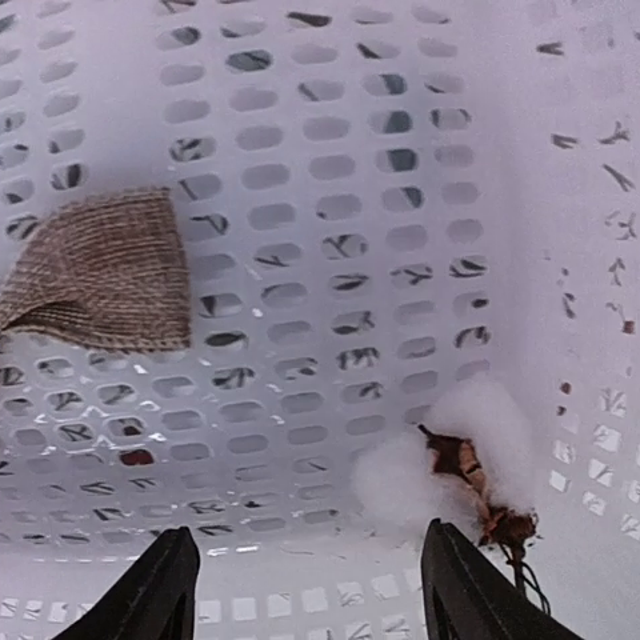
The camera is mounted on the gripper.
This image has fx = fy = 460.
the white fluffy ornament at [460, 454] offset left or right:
Right by 4.2 cm.
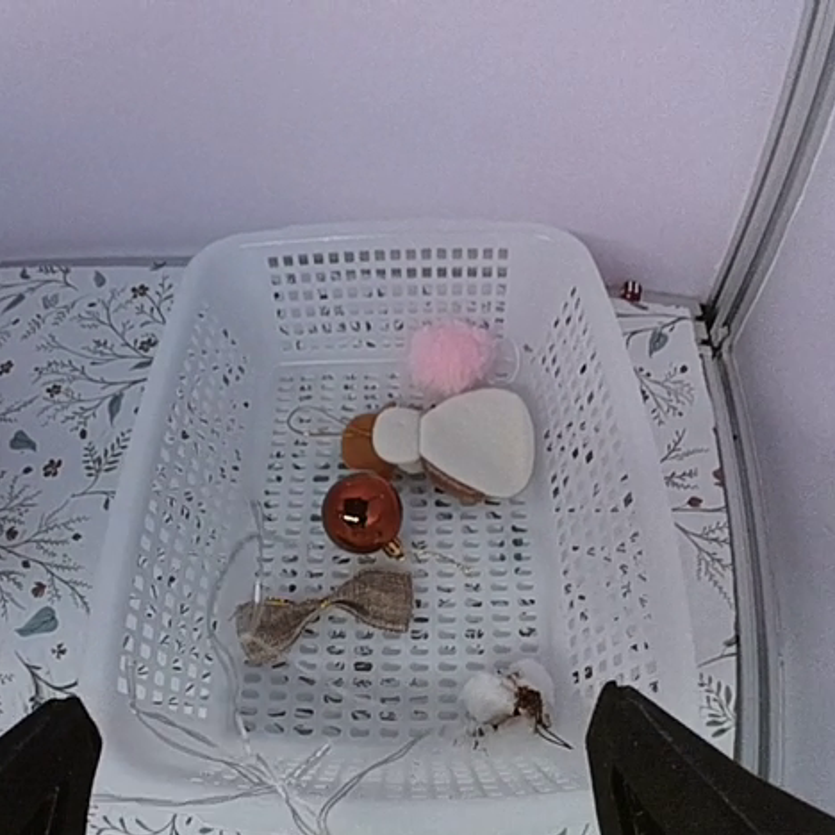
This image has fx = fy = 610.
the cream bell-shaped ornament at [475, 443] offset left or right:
Right by 9.1 cm.
